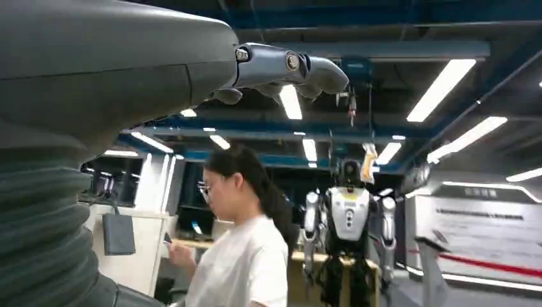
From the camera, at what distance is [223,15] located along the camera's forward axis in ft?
7.496

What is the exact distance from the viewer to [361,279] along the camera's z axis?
1.923 meters

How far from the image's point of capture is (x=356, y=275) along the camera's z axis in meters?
1.926

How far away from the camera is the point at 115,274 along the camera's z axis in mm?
492

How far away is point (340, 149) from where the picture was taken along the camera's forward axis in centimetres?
390.6

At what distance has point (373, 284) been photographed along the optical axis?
1948 mm

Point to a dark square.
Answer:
[117, 233]
